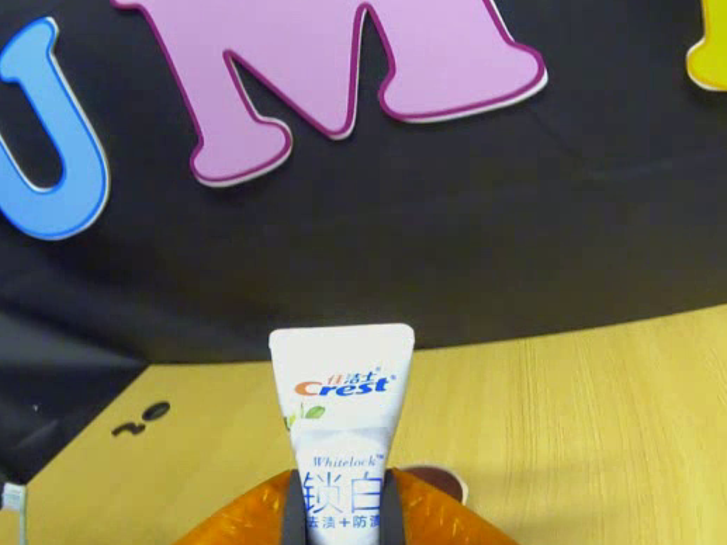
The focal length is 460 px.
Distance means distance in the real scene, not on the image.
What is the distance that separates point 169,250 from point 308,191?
0.219 meters

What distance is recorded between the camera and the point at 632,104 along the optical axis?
0.336 m

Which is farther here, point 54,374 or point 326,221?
point 54,374

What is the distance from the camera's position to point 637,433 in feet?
1.109

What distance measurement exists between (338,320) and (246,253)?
0.498 feet

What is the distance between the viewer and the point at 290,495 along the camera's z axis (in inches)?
4.55

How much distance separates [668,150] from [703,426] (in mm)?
294

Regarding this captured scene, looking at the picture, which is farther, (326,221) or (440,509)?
(326,221)

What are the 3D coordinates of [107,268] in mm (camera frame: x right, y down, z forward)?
(-366, -5, 577)

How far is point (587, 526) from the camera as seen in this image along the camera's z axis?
0.272m

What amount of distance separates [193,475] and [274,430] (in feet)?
0.410

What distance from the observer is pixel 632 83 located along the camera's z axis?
32.5 cm

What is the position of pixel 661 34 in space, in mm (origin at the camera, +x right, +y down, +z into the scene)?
(273, -241, 286)

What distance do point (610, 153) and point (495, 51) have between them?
152mm

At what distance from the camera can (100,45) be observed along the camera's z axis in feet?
1.216

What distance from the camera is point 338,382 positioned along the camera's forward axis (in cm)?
12.9

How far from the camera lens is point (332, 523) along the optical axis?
111 millimetres

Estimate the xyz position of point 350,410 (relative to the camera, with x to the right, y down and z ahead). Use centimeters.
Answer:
(-0.3, 4.6, 12.6)

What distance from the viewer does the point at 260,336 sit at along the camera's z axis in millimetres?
635

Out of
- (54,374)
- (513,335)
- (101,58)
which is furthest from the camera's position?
(54,374)

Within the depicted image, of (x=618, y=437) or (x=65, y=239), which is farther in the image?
(x=65, y=239)

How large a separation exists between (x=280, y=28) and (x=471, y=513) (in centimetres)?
42.0

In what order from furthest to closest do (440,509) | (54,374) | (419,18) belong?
(54,374), (419,18), (440,509)
